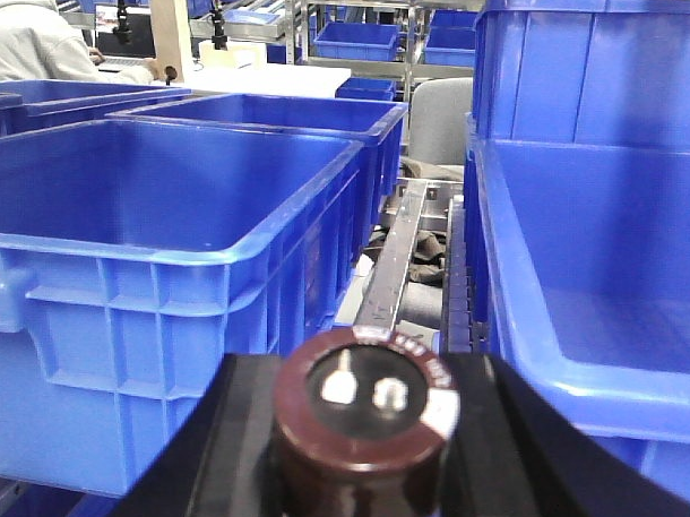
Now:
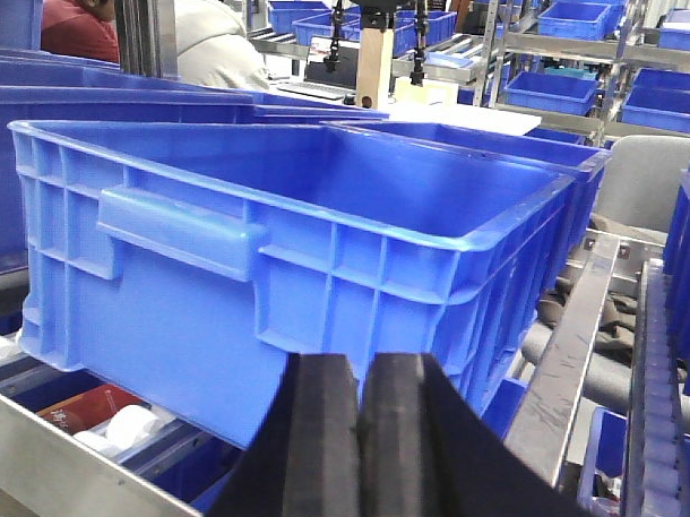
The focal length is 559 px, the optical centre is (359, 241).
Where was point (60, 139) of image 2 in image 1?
out of view
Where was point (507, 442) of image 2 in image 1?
hidden
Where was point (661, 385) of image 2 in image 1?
[461, 314]
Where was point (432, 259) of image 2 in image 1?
[207, 274]
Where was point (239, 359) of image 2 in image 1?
[35, 404]
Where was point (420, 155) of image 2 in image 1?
[219, 139]
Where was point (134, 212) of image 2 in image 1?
out of view
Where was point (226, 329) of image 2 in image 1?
[13, 379]
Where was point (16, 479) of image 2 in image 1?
out of view
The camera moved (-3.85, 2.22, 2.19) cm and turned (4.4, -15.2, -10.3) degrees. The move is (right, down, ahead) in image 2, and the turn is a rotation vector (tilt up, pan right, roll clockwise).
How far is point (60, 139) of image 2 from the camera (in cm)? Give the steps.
Match in image 1: out of view, so can't triangulate
Estimated depth ~ 33.1 cm
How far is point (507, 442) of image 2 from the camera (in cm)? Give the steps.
Match in image 1: hidden, so can't triangulate
Estimated depth ~ 37.3 cm
